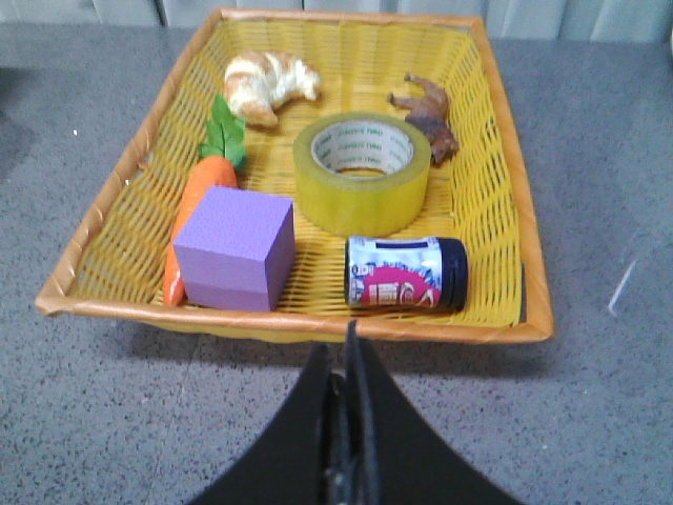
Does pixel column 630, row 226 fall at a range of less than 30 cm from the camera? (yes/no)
no
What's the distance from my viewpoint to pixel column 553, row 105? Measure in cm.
57.1 cm
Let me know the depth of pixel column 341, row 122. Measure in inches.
17.3 in
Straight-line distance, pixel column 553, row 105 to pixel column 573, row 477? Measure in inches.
16.1 in
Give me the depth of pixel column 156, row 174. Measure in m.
0.411 m
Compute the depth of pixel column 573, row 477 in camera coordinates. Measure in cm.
29.1 cm
